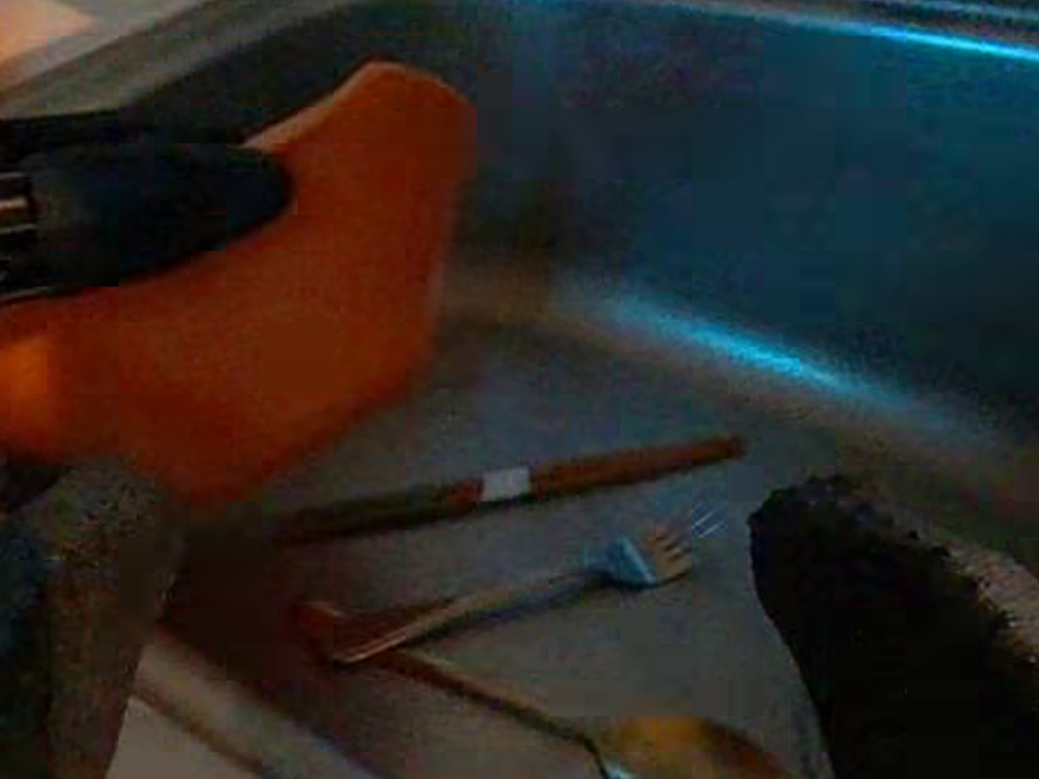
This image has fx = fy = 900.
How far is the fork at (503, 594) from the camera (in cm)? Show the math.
True size ≈ 16.6 cm
Opposite edges: (310, 638), (690, 552)
Size in the image = sqrt((690 - 310)^2 + (638 - 552)^2) = 390 px
Distance = focal length * true size / size in the image = 900 * 16.6 / 390 = 38.3 cm
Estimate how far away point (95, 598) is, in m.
0.08
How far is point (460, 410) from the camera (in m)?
0.45
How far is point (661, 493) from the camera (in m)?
0.41
